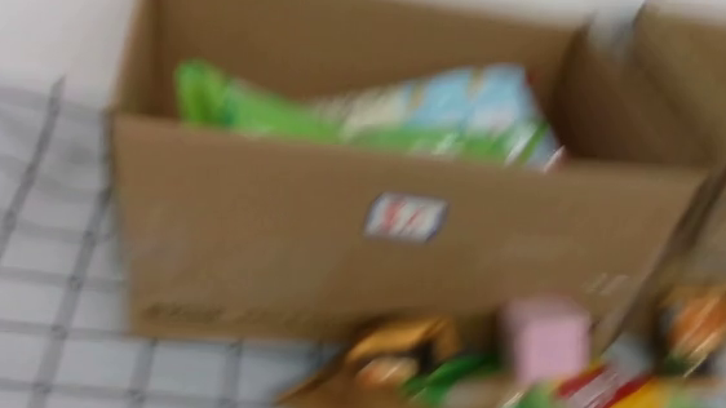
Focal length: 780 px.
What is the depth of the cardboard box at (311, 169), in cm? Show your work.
Physical size: about 30.2 cm
Endpoints: (113, 139), (674, 226)
Size in pixels = sqrt((674 - 113)^2 + (226 - 139)^2) = 568 px
Distance = focal length * physical size / size in pixels = 780 * 30.2 / 568 = 41.5 cm
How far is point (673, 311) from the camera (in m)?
0.515
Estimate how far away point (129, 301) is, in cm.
42.5
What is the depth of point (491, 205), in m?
0.405
